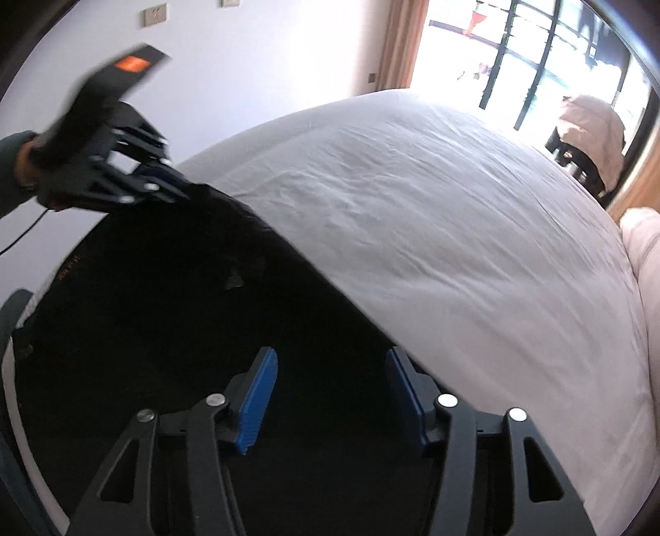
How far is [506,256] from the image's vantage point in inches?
11.90

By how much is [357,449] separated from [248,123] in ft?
4.89

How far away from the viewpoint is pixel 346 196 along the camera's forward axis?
1.064 feet

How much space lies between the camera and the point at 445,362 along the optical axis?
0.722ft

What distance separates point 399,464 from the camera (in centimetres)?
17.2

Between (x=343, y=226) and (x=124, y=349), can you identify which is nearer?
(x=124, y=349)

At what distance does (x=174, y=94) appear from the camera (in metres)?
0.70

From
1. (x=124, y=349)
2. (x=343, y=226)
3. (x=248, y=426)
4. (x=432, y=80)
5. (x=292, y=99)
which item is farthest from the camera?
(x=432, y=80)

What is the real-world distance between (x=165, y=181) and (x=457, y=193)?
1.355 feet

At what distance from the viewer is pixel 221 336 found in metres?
0.22

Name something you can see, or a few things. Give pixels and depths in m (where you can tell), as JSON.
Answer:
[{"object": "pants", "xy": [185, 309], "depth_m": 0.229}, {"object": "white wall", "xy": [247, 62]}, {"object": "covered chair", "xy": [590, 128]}, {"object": "white sheet", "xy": [433, 227], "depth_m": 0.310}]

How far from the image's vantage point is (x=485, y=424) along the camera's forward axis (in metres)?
0.06

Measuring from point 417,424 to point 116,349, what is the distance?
286 millimetres

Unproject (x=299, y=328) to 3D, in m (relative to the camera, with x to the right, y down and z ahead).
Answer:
(-0.027, 0.040, 0.228)

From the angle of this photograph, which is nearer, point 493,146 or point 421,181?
point 421,181

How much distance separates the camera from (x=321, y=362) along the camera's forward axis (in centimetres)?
21.5

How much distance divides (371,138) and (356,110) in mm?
163

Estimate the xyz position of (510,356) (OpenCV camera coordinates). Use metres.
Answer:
(0.206, 0.082, 0.225)
